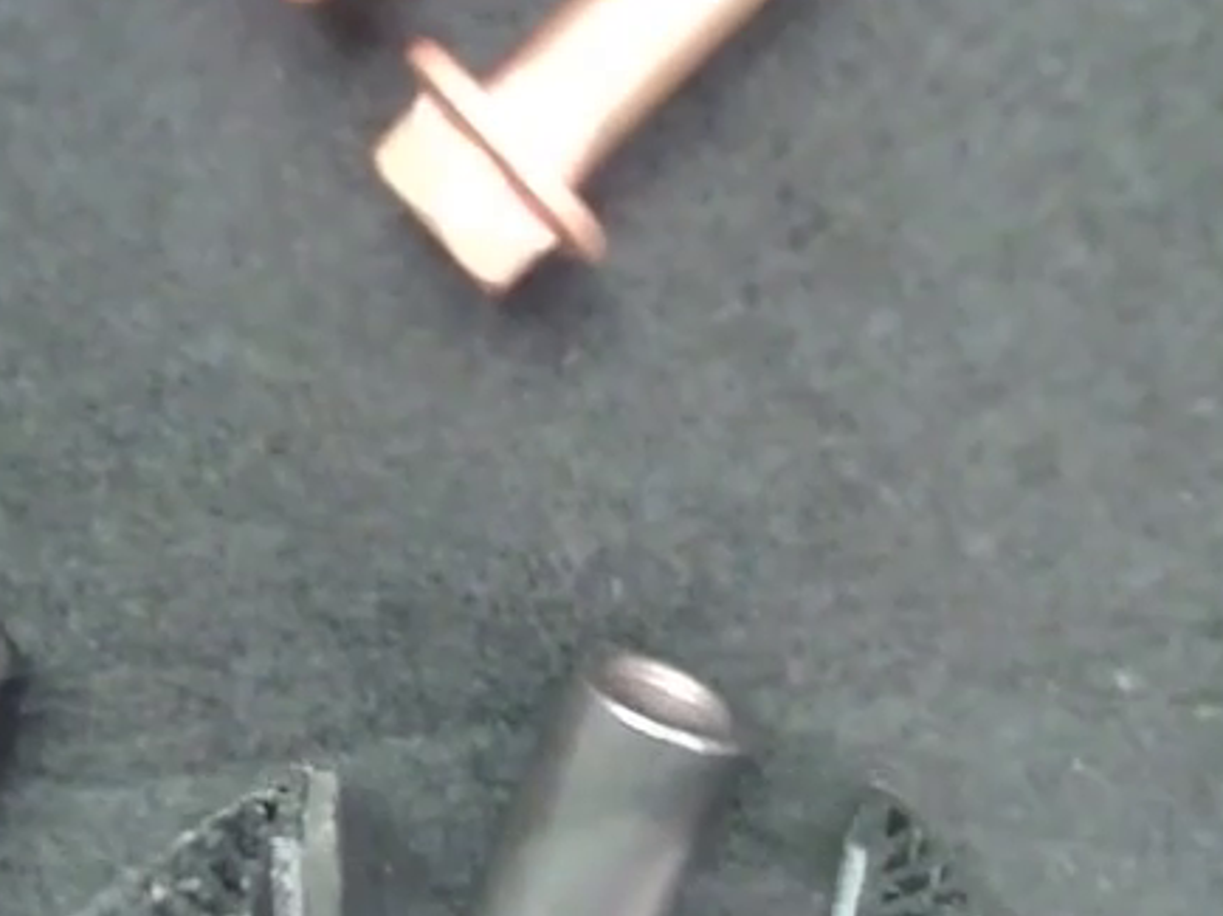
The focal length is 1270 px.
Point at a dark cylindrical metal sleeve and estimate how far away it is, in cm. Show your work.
Position in the image: (596, 858)
Edge pixels: (512, 819), (677, 891)
Size in pixels = √((677 − 512)² + (891 − 819)²) = 180 px
Physical size ≈ 1.7 cm
Depth = focal length × physical size / size in pixels = 1270 × 1.7 / 180 = 12.0 cm
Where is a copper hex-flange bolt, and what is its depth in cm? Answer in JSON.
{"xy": [590, 102], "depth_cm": 10.3}
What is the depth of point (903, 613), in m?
0.118
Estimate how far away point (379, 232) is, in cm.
11.4
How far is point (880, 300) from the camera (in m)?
0.110
